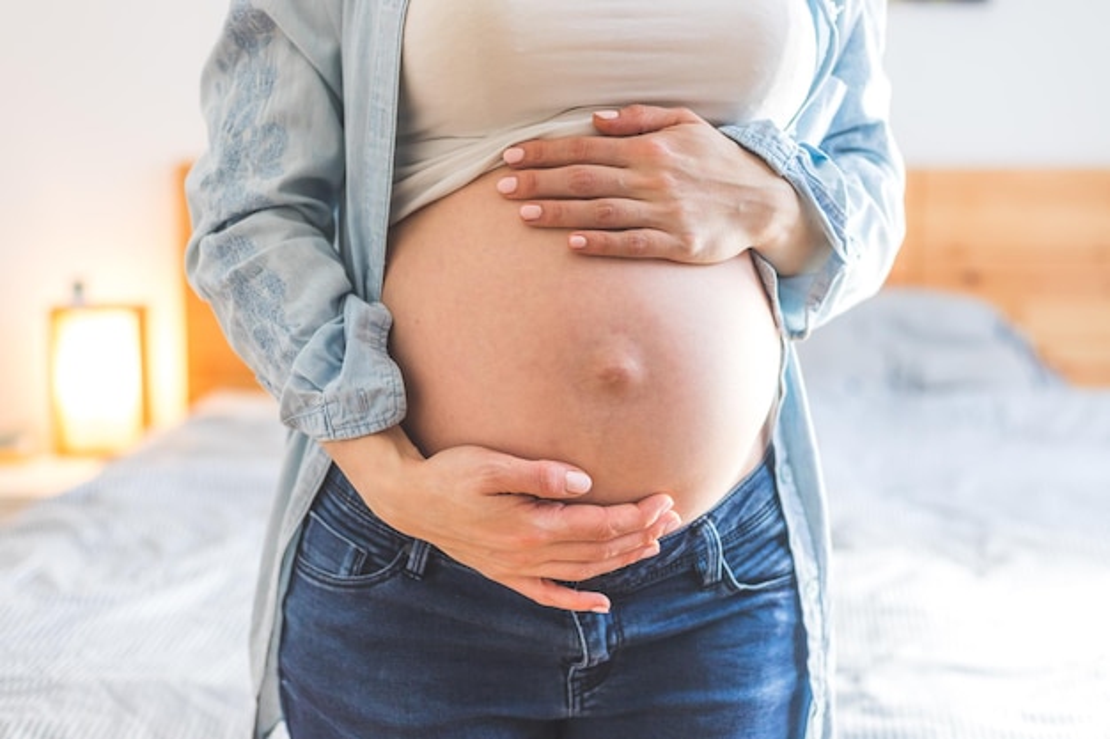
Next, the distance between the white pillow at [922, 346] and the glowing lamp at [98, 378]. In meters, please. 1.61 meters
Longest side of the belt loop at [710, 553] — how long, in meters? 0.05 meters
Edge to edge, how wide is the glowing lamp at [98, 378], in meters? 0.18 meters
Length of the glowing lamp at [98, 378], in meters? 0.30 meters
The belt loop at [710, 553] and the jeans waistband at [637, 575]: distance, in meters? 0.06 meters
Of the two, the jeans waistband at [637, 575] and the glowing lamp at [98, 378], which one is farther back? The glowing lamp
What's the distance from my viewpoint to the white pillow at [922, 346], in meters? 3.35 meters
